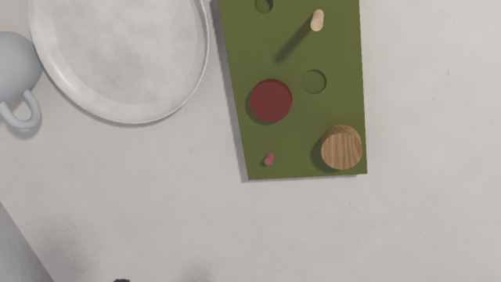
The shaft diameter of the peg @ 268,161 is 0.3 inches.
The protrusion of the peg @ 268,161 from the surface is 0.5 inches.
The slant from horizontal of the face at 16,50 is 86°.
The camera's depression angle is 64°.
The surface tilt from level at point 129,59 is 0°.
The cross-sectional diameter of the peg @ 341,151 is 1.5 inches.
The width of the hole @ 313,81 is 1.0 inches.
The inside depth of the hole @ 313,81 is 0.2 inches.
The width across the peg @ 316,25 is 0.4 inches.
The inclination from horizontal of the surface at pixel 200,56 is 26°.
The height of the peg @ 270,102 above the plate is 0.5 inches.
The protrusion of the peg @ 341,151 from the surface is 0.9 inches.
